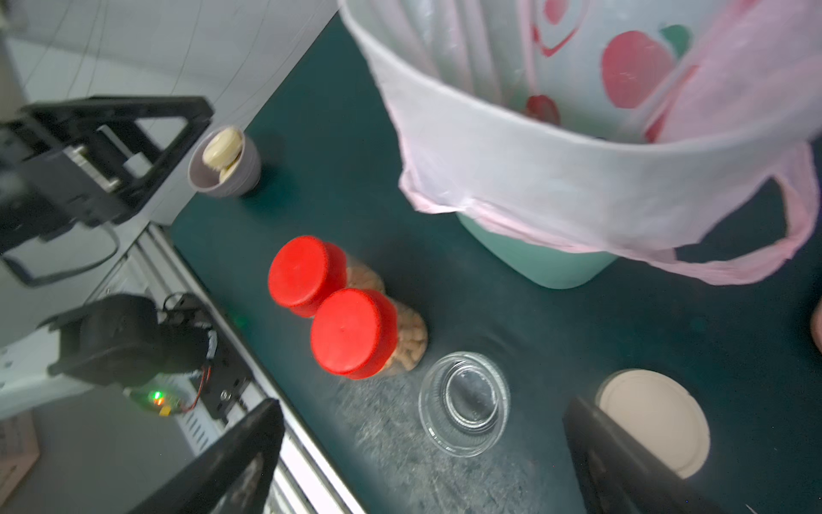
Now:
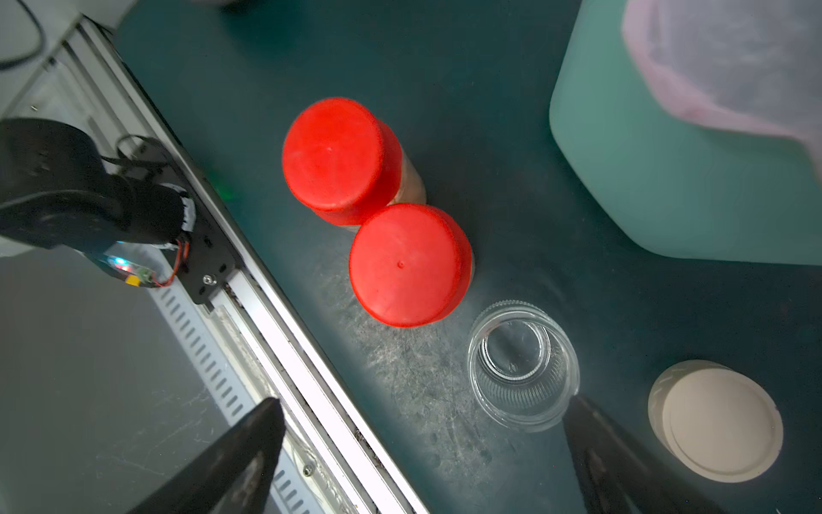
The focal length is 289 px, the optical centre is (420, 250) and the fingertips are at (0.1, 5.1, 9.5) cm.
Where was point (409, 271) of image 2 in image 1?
[347, 332]
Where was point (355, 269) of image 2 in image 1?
[315, 341]
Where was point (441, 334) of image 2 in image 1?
[413, 399]
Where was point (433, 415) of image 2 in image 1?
[417, 482]
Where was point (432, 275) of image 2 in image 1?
[362, 330]
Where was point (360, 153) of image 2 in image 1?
[314, 264]
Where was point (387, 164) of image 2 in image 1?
[333, 267]
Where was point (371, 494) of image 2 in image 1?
out of view
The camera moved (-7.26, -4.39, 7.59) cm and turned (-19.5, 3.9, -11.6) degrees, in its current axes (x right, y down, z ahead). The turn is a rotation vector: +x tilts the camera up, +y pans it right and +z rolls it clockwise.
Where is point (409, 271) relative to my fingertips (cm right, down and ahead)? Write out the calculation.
Match in image 1: (347, 332)
Lens distortion: small
Corrected for the turn = (347, 332) rotated by (19.5, -3.9, 11.6) degrees = (323, 215)
Disparity in x = 323 - 409 = -86 px
Pixels from centre = 323 - 420 = -97 px
Depth = (focal length × move right - pixels from centre × move ahead) / disparity = (289 × (-7.26) - (-97) × 7.59) / (-86) = (-2098.14 - (-736.23)) / (-86) = -1361.91 / (-86) = 15.8 cm
Right of the camera = (x - centre x) × depth / focal length = (409 - 420) × 15.8 / 289 = -0.6 cm
Down from the camera = (y - centre y) × depth / focal length = (271 - 250) × 15.8 / 289 = 1.1 cm
Offset = (right, down, depth) - fingertips = (-0.6, 1.1, 15.8) - (0.1, 5.1, 9.5) = (-0.7, -4.0, 6.3) cm
If I closed now, would that point be between the fingertips? no
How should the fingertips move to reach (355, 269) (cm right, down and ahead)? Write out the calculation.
Match in image 1: (315, 341)
Lens distortion: small
Corrected for the turn = (315, 341) rotated by (19.5, -3.9, 11.6) degrees = (290, 217)
Disparity in x = 290 - 355 = -65 px
Pixels from centre = 290 - 420 = -130 px
Depth = (focal length × move right - pixels from centre × move ahead) / disparity = (289 × (-7.26) - (-130) × 7.59) / (-65) = (-2098.14 - (-986.7)) / (-65) = -1111.44 / (-65) = 17.1 cm
Right of the camera = (x - centre x) × depth / focal length = (355 - 420) × 17.1 / 289 = -3.8 cm
Down from the camera = (y - centre y) × depth / focal length = (269 - 250) × 17.1 / 289 = 1.1 cm
Offset = (right, down, depth) - fingertips = (-3.8, 1.1, 17.1) - (0.1, 5.1, 9.5) = (-3.9, -4.0, 7.6) cm
If I closed now, would that point be between the fingertips? no
